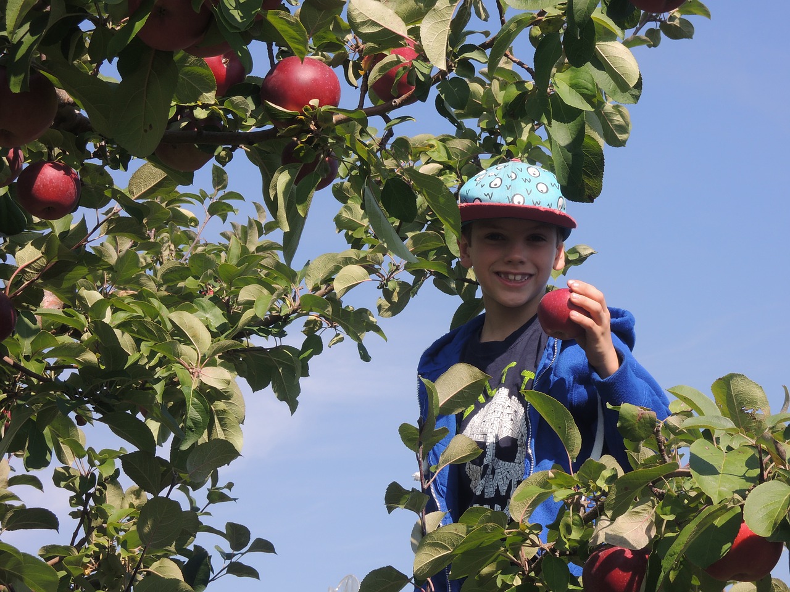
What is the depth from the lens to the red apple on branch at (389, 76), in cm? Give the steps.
Edge pixels: (392, 49), (392, 100)
Physical size across the view ≈ 6.7 cm
Apparent size = 100 − 49 = 51 px
Focal length ≈ 2930 px
Depth = focal length × physical size / apparent size = 2930 × 6.7 / 51 = 384.9 cm
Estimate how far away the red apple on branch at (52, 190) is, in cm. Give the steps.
Edge pixels: (15, 190), (80, 190)
Physical size across the view ≈ 8.7 cm
Apparent size = 80 − 15 = 65 px
Depth = focal length × physical size / apparent size = 2930 × 8.7 / 65 = 392.2 cm
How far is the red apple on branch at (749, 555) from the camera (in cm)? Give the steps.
Edge pixels: (753, 531), (716, 579)
Physical size across the view ≈ 7.4 cm
Apparent size = √((753 − 716)² + (579 − 531)²) = 61 px
Depth = focal length × physical size / apparent size = 2930 × 7.4 / 61 = 355.4 cm
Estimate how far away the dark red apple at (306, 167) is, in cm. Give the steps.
Edge pixels: (281, 156), (336, 176)
Physical size across the view ≈ 7.5 cm
Apparent size = √((336 − 281)² + (176 − 156)²) = 59 px
Depth = focal length × physical size / apparent size = 2930 × 7.5 / 59 = 372.5 cm
